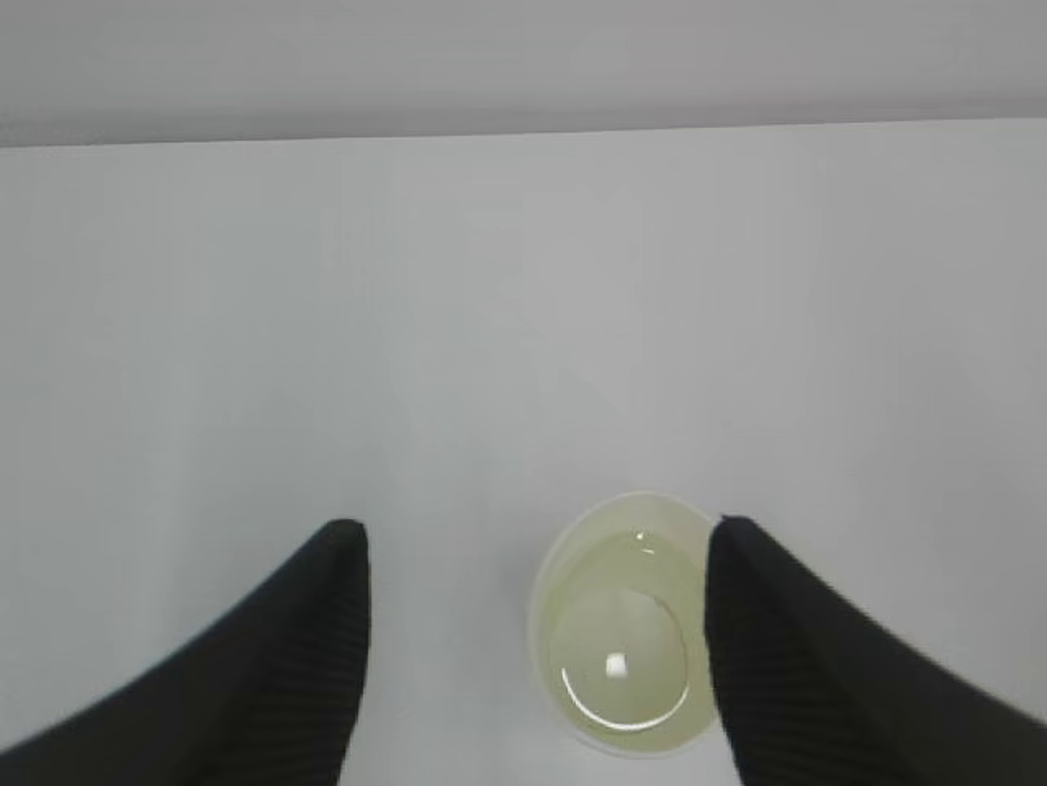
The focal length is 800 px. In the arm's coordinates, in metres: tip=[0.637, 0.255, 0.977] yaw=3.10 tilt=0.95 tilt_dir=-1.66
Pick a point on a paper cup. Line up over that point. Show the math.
Paper cup: at (630, 647)
Where the gripper would land: (491, 771)
Error right in the picture ≈ 0.052 m
Error up in the picture ≈ 0.042 m
Picture right, in the arm's axes = (cos(yaw), sin(yaw)) = (cos(3.10), sin(3.10)) = (-0.999, 0.042)
Picture up, in the arm's axes = (-sin(yaw), cos(yaw)) = (-0.042, -0.999)
Move = error right × picture right + error up × picture up = 0.052 × (-0.999, 0.042) + 0.042 × (-0.042, -0.999) = (-0.054, -0.040) m
Target = tip + move = (0.637, 0.255) + (-0.054, -0.040) = (0.583, 0.215) m
Distance to move = √((-0.054)² + (-0.040)²) = 0.067 m
Lined up to begin with (within 0.02 m)? 0.067 ≥ 0.02, so no
